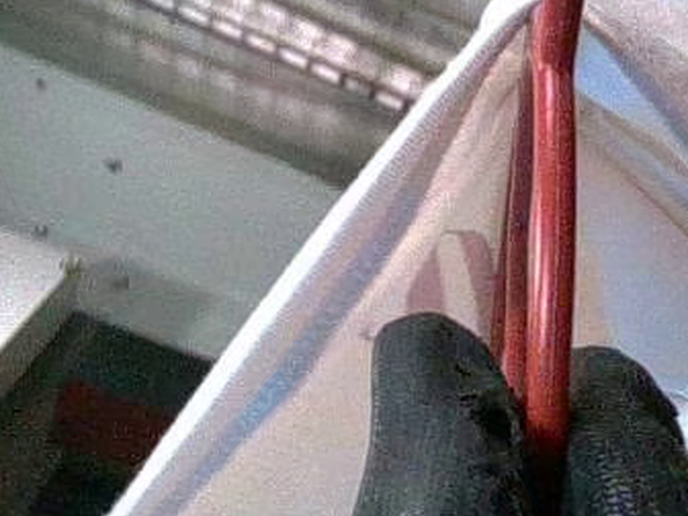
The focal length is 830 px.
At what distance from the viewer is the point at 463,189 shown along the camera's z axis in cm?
14.2

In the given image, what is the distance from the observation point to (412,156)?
0.467 feet

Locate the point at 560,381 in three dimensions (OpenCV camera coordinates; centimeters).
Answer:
(2.1, 1.2, 8.0)

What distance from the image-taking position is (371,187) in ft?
0.48

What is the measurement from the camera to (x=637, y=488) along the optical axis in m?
0.06

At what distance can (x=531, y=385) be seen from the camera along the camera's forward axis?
0.08m

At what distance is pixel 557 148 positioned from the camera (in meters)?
0.09

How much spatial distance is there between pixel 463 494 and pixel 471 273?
8.2 cm

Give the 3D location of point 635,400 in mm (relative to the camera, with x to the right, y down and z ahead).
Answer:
(28, 14, 76)

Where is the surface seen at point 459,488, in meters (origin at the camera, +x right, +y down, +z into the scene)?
(0.009, 0.018, 0.062)

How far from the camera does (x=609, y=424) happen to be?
73 mm

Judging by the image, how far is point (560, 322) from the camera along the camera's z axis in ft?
0.27

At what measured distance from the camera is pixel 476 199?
0.14m
